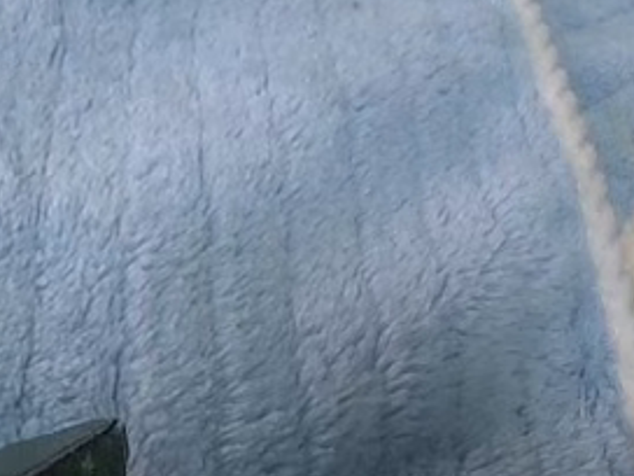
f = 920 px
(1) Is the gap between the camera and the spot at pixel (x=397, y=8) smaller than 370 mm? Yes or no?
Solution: yes
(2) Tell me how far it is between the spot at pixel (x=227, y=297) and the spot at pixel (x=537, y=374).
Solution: 43 mm
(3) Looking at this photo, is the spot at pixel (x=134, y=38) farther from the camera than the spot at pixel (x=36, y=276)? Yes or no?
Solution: yes
